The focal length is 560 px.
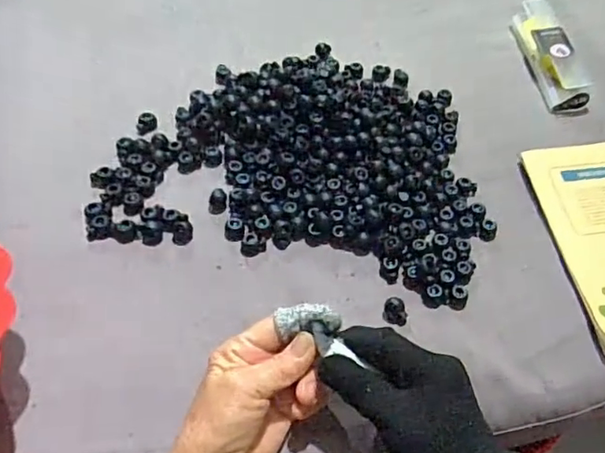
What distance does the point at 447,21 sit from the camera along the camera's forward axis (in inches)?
26.34

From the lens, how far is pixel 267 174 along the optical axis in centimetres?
50.3

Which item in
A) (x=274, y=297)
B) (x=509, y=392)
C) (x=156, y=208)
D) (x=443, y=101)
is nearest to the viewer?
(x=509, y=392)

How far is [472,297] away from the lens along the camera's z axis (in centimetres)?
43.4

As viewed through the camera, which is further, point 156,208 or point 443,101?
point 443,101

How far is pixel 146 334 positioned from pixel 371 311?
16.3 centimetres

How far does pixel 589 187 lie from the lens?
0.479 metres

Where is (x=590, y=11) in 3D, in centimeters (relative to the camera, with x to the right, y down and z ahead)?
(36.2, -27.2, 66.7)

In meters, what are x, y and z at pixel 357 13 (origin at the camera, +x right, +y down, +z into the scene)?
(0.069, -0.254, 0.683)

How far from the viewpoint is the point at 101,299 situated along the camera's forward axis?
0.453 metres

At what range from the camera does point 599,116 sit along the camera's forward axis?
559 millimetres

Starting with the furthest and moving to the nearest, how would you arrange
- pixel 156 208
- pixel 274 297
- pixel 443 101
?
pixel 443 101
pixel 156 208
pixel 274 297

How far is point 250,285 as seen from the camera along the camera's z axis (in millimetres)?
450

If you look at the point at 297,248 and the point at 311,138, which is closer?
the point at 297,248

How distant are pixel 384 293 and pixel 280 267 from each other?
0.085 meters

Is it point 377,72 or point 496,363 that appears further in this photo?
point 377,72

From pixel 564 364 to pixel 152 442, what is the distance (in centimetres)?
29.5

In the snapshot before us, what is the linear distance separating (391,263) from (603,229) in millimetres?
189

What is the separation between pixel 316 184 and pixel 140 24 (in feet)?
1.063

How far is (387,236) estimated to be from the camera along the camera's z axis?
1.500 feet

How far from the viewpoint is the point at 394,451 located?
1.053 ft

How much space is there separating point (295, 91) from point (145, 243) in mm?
193

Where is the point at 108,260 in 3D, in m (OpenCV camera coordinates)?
(-0.148, 0.028, 0.479)
